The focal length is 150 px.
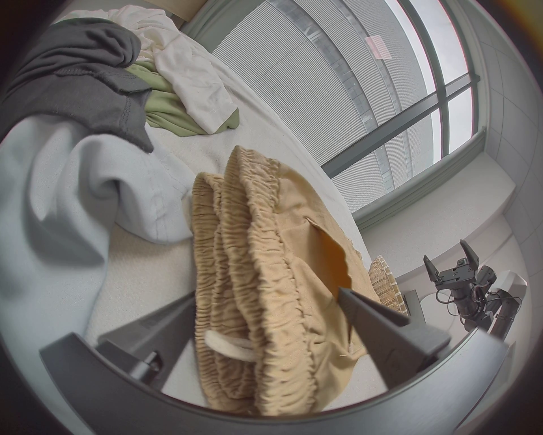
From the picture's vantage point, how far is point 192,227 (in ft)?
0.279

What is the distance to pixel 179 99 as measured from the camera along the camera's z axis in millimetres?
104

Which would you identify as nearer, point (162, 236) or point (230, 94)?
point (162, 236)

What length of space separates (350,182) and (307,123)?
804 millimetres

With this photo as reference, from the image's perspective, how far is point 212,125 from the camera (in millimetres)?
142

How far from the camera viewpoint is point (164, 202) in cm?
6.1

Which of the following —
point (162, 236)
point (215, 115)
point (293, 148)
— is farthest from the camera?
point (293, 148)

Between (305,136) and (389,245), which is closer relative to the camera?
(305,136)

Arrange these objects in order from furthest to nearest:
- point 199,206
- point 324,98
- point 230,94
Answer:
1. point 324,98
2. point 230,94
3. point 199,206

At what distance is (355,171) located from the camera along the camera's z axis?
1353 mm

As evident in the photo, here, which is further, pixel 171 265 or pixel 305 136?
pixel 305 136

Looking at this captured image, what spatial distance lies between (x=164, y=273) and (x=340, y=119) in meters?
1.421

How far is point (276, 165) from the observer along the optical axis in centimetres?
11.3

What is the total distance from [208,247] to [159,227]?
0.095 feet

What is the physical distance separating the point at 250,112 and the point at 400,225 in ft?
6.992

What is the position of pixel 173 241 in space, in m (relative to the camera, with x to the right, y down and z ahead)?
(-0.053, 0.013, 0.070)

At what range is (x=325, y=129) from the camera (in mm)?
1078

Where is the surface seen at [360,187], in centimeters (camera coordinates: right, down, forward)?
(103.0, -35.7, 151.6)

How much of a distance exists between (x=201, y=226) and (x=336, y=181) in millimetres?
1597

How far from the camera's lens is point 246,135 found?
0.220m

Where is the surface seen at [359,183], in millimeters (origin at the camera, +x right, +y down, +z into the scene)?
(995, -391, 1470)

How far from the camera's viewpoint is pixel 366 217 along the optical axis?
1615 millimetres

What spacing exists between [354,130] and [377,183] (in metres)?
0.757
